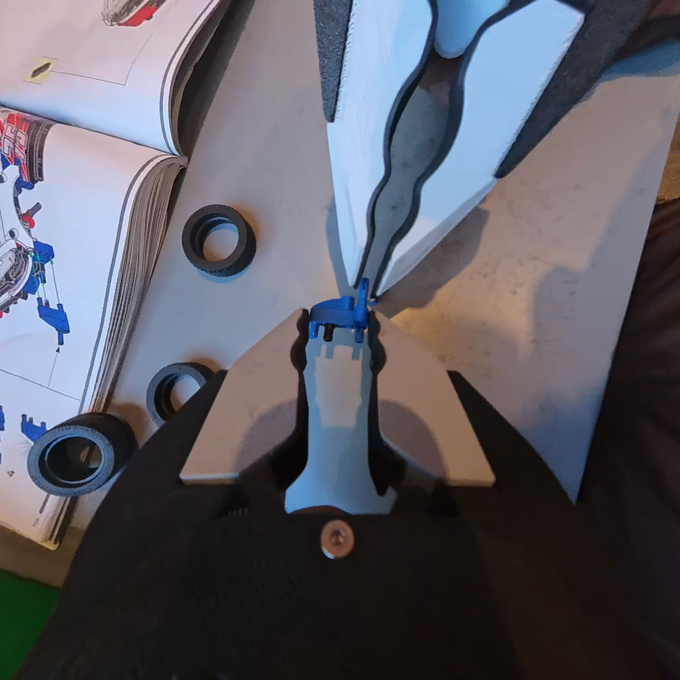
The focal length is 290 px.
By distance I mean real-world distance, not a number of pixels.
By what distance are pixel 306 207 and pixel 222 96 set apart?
98mm

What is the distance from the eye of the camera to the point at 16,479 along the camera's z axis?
0.601 feet

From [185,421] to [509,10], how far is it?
145 mm

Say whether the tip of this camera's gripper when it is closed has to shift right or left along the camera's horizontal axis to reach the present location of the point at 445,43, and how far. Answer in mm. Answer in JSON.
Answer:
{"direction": "right", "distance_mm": 42}

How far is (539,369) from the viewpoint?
0.552ft

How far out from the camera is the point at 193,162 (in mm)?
193

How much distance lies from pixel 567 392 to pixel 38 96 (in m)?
0.376

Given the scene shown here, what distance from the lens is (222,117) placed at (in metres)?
0.193

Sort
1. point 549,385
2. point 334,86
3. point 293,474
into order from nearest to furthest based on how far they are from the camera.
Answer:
point 293,474 < point 334,86 < point 549,385

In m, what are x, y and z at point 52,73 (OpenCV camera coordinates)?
(-0.183, -0.170, 0.182)

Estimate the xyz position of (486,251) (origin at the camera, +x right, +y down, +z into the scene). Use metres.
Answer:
(0.089, -0.054, 0.174)

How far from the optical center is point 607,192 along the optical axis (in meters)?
0.169

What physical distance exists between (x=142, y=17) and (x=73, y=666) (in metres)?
0.297

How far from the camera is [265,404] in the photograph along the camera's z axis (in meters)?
0.081

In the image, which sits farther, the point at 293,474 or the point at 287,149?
the point at 287,149

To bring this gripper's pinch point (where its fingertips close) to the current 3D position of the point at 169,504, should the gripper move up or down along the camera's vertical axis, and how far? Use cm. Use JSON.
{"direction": "down", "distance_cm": 4.9}

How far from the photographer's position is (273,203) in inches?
7.37

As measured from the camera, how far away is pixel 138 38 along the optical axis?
17.4cm

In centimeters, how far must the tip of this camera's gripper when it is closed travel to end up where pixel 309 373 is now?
4.9

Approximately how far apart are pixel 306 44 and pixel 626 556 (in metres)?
0.353

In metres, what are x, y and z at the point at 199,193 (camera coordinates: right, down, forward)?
(-0.094, -0.098, 0.192)

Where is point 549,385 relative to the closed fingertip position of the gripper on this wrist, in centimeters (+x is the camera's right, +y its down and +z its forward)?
(12.3, 4.2, 1.5)

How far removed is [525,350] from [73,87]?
0.320 metres

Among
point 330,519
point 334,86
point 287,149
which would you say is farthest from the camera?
point 287,149

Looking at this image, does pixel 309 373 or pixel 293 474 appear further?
pixel 309 373

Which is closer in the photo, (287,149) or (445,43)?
(445,43)

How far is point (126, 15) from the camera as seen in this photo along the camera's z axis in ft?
0.601
